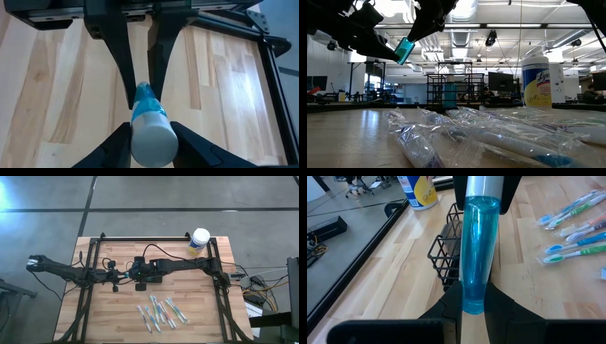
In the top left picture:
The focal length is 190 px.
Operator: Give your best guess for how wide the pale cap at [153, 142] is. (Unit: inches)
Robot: It's about 0.8 inches across.
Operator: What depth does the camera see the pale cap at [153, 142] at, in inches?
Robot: 3.3 inches, roughly.
